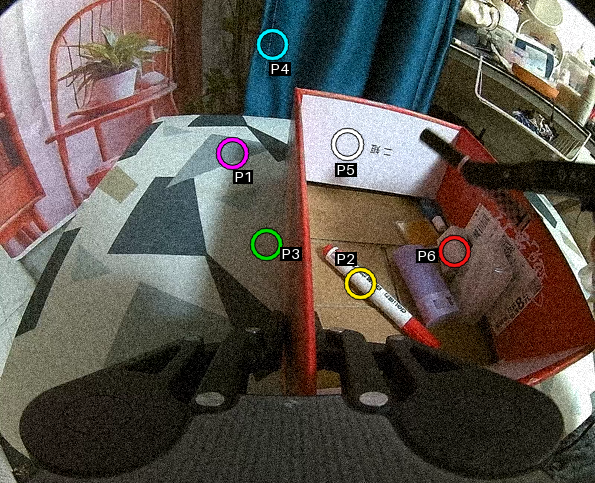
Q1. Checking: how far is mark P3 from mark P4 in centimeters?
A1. 47.9

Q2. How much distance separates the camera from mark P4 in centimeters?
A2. 47.5

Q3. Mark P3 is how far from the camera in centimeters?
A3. 26.6

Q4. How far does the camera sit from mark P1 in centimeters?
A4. 37.5

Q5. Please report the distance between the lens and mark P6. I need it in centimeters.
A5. 25.4

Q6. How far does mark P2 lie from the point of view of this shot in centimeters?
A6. 23.9

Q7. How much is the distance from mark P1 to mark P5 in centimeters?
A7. 16.7

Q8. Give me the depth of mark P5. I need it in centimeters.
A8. 29.8

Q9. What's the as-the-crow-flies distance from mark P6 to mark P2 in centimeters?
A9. 11.1

